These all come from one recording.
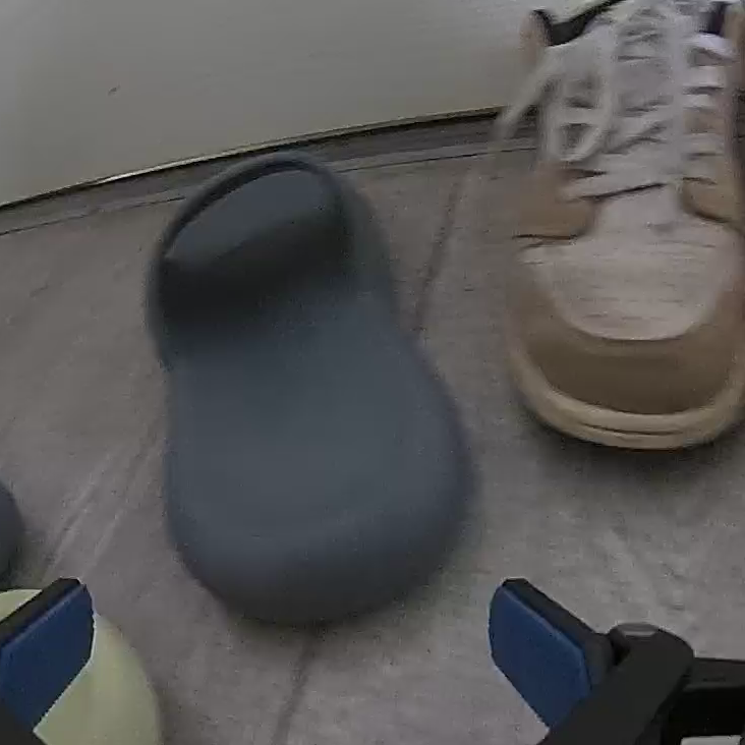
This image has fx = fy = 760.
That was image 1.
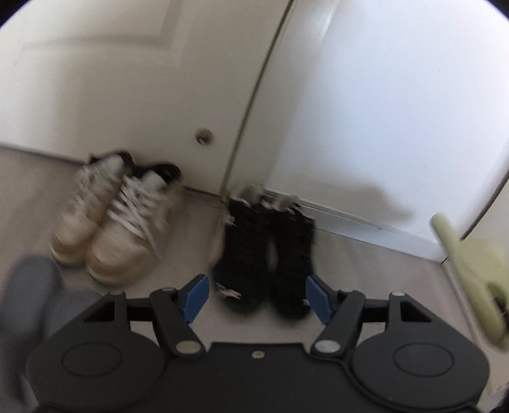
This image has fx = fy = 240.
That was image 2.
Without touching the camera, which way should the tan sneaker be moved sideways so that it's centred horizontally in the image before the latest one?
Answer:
left
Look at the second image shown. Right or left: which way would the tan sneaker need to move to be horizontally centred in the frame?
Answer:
right
